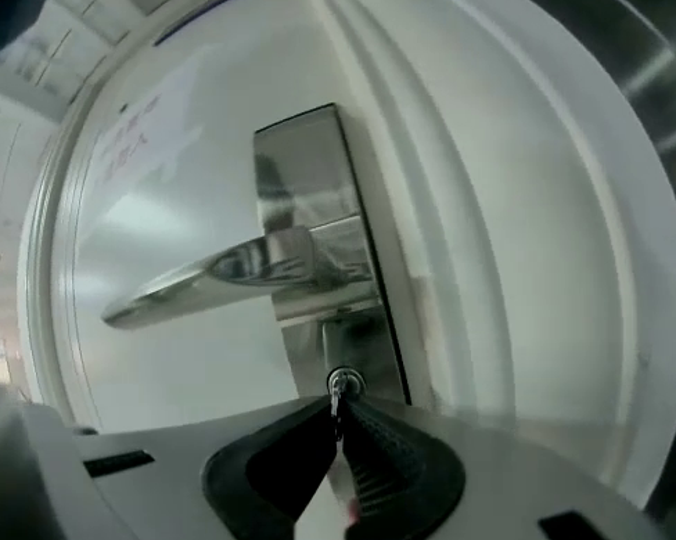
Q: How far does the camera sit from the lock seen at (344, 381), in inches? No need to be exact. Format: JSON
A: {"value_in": 5}
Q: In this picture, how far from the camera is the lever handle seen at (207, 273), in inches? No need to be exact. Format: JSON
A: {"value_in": 3}
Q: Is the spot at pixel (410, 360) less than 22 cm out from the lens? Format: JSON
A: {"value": true}
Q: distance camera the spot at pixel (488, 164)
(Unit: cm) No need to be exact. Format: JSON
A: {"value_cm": 8}
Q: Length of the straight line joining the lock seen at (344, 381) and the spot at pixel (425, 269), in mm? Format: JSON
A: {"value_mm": 84}
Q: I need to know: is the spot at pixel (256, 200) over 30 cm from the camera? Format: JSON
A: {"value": false}
